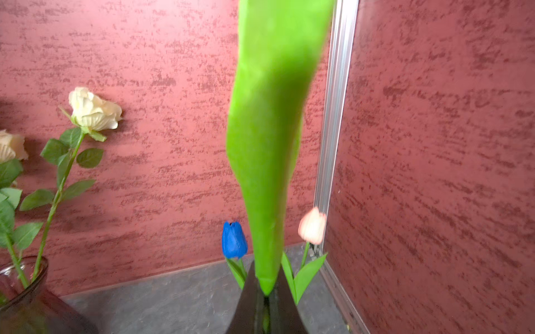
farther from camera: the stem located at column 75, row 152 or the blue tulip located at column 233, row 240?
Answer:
the stem
